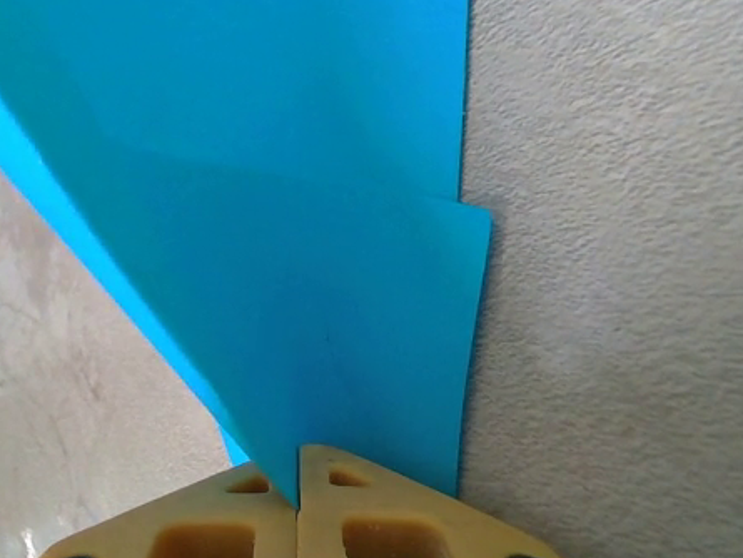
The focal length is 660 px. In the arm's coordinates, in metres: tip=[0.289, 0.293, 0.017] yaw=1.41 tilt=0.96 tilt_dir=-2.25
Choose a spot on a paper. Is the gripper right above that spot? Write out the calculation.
Paper: at (269, 96)
Where the gripper would land: (346, 465)
Gap right in the picture: about 0.010 m, ignoring height (the point only appears left of the landing spot because of the viewpoint)
Gap up in the picture: about 0.051 m
Picture right, in the arm's axes = (cos(yaw), sin(yaw)) = (cos(1.41), sin(1.41)) = (0.160, 0.987)
Picture up, in the arm's axes = (-sin(yaw), cos(yaw)) = (-0.987, 0.160)
Move = gap right * picture right + gap up * picture up = 0.010 * (0.160, 0.987) + 0.051 * (-0.987, 0.160) = (-0.049, 0.018) m
New position = tip + move = (0.289, 0.293) + (-0.049, 0.018) = (0.240, 0.311) m
Length of the move = sqrt((-0.049)^2 + 0.018^2) = 0.052 m
Lined up (within 0.02 m)? 0.052 >= 0.02, so no
